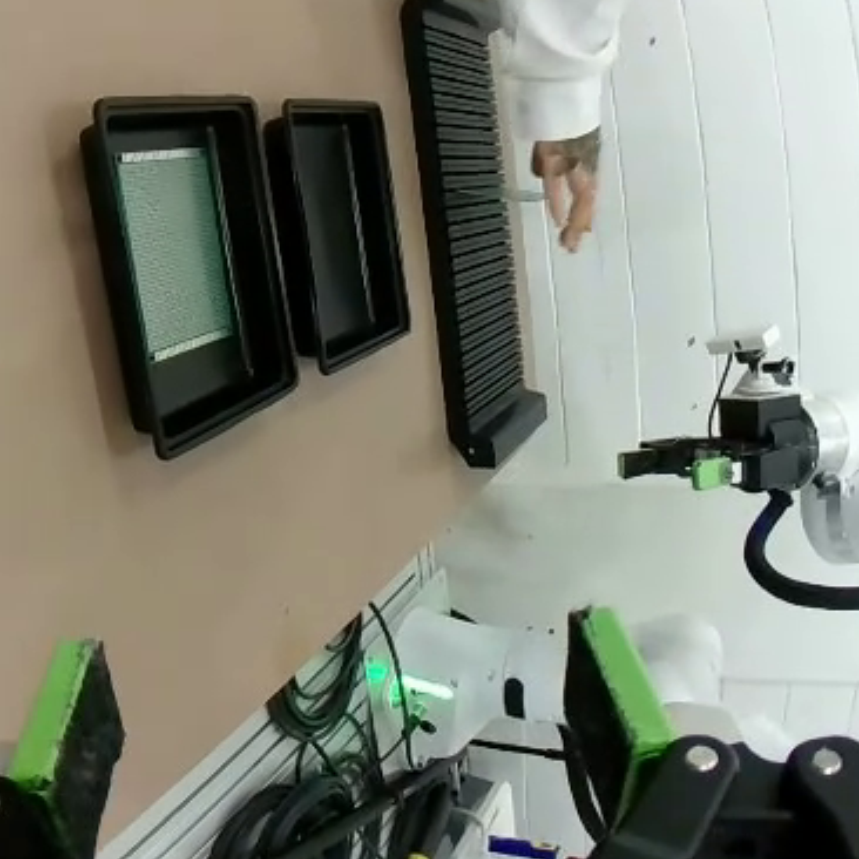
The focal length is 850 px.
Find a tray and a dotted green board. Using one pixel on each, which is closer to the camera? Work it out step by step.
Tray: at (327, 146), depth ≈ 62.3 cm
Dotted green board: at (165, 186), depth ≈ 47.5 cm
Comparison: 47.5 < 62.3
Answer: dotted green board
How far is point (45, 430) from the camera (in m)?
0.398
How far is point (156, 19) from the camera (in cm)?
46.3
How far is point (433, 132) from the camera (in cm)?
76.1
